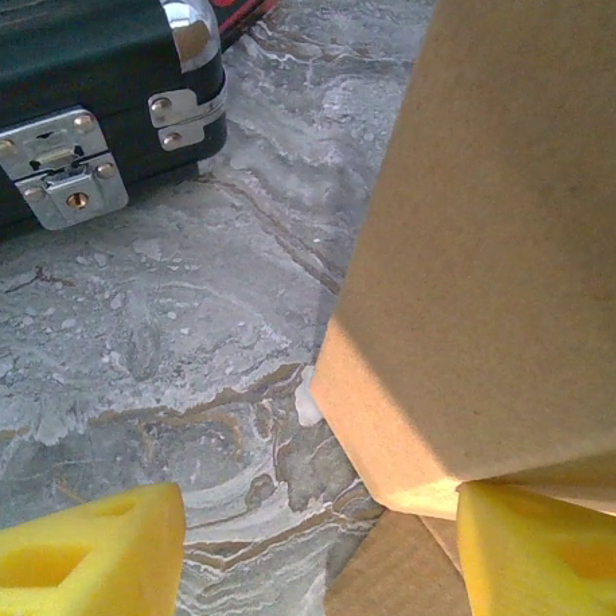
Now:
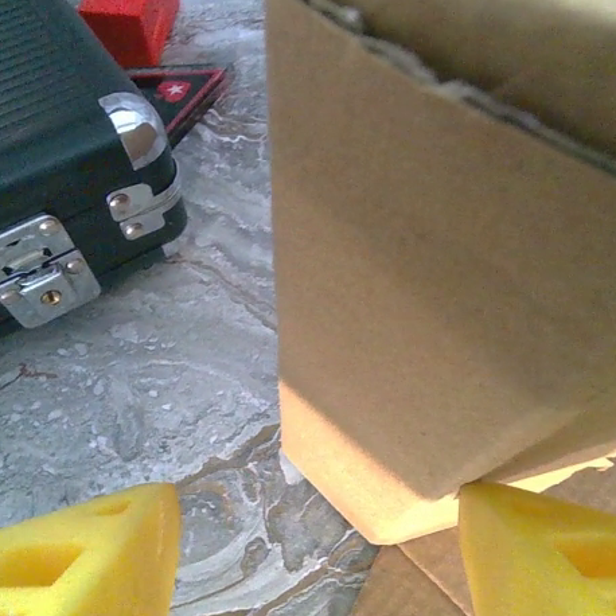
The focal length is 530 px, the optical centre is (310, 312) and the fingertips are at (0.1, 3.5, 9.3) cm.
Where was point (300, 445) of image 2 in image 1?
[331, 387]
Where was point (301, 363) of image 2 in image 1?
[363, 304]
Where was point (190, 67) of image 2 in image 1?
out of view
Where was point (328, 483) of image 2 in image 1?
[348, 432]
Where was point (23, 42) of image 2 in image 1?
out of view
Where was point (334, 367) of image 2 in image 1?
[399, 317]
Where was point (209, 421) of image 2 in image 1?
[226, 351]
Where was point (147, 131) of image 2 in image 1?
[200, 30]
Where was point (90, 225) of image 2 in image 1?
[127, 127]
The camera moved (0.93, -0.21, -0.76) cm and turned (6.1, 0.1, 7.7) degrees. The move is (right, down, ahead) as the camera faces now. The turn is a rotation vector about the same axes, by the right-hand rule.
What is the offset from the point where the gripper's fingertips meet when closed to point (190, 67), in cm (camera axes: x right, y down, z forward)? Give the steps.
Same point in image 1: out of view, so can't triangulate
Depth by eye ≈ 24.9 cm
Right of the camera = (x - centre x) × depth / focal length = (190 - 310) × 24.9 / 530 = -5.6 cm
Down from the camera = (y - centre y) × depth / focal length = (67 - 312) × 24.9 / 530 = -11.5 cm
From the fingertips = (right, down, depth) - fingertips = (-5.6, -11.5, 24.9) - (0.1, 3.5, 9.3) = (-5.7, -15.0, 15.6) cm
Is that point where the fingertips would close? no
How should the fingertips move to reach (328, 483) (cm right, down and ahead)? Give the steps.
Same point in image 1: (348, 432)
Lens distortion: small
With the camera's turn undone = (348, 432) rotated by (-6.1, -0.1, -7.7) degrees = (368, 486)
Parallax in x = 368 - 328 = 40 px
Pixels from centre = 368 - 310 = 58 px
Depth = (focal length × move right - pixels from centre × move ahead) / parallax = (530 × 0.93 - 58 × (-0.76)) / 40 = (492.9 - (-44.08)) / 40 = 536.98 / 40 = 13.4 cm
Right of the camera = (x - centre x) × depth / focal length = (328 - 310) × 13.4 / 530 = 0.5 cm
Down from the camera = (y - centre y) × depth / focal length = (483 - 312) × 13.4 / 530 = 4.3 cm
From the fingertips = (right, down, depth) - fingertips = (0.5, 4.3, 13.4) - (0.1, 3.5, 9.3) = (0.4, 0.8, 4.1) cm
Is that point where the fingertips would close? no
